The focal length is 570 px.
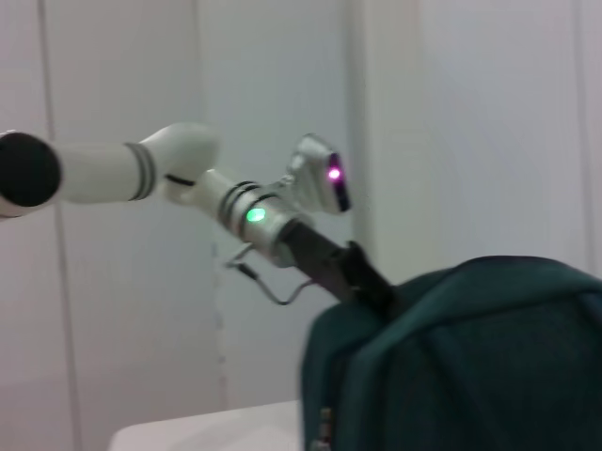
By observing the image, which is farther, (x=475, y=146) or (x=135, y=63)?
(x=135, y=63)

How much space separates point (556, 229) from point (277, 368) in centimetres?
100.9

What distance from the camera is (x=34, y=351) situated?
149.8 cm

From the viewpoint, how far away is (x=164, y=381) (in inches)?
60.87

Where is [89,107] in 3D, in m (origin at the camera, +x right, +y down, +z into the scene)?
(-0.552, -0.305, 1.459)

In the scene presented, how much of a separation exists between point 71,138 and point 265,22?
1.891 ft

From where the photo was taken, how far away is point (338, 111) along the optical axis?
1.460m

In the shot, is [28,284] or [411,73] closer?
[411,73]

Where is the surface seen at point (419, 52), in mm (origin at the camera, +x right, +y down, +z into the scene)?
(210, -326, 1064)

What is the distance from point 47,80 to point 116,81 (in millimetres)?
168

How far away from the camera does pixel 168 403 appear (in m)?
1.556

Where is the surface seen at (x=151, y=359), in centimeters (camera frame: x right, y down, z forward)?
(-41.6, 35.5, 153.7)

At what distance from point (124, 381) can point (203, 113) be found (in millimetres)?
746

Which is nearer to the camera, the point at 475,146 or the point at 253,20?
the point at 475,146

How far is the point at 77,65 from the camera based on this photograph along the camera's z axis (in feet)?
4.741

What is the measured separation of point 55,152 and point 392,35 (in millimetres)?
901

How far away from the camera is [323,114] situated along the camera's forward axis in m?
1.461

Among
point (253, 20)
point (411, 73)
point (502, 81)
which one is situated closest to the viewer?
point (502, 81)

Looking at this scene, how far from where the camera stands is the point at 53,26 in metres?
1.428

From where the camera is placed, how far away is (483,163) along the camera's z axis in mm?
868

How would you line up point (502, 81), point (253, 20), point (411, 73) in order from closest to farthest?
point (502, 81) < point (411, 73) < point (253, 20)

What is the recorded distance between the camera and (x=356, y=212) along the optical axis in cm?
149.6

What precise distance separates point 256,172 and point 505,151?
0.792 metres
